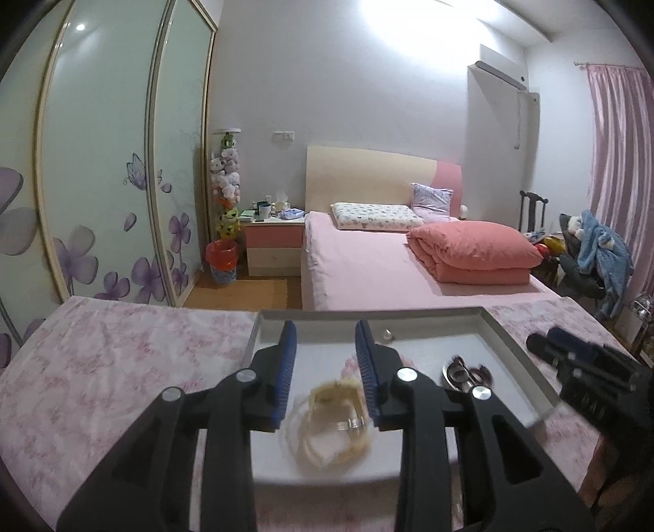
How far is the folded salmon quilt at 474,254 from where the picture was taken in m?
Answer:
~1.03 metres
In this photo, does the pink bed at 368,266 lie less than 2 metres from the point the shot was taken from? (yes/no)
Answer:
yes
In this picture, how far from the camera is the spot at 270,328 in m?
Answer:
~0.30 metres
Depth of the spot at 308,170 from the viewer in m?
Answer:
~1.93 metres
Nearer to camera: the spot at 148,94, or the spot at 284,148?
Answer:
the spot at 148,94
